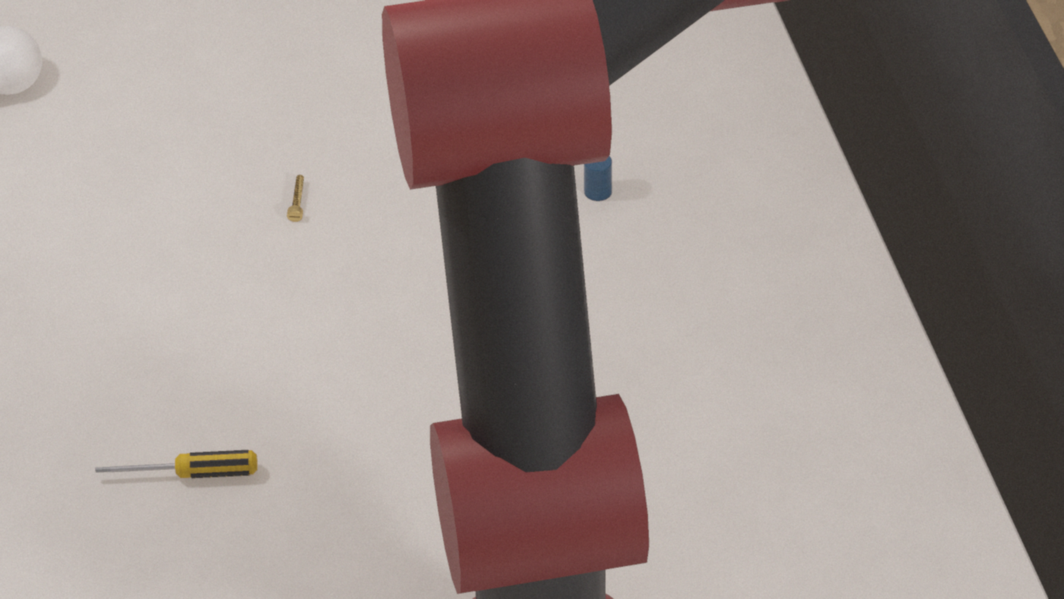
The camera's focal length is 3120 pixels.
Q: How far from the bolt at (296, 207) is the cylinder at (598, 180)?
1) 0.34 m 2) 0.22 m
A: 2)
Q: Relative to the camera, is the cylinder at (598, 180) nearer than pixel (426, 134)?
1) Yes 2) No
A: 2)
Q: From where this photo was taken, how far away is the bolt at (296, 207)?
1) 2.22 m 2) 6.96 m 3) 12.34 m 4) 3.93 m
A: 1)
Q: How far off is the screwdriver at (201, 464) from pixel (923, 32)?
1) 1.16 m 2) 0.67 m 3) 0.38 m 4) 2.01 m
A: 2)
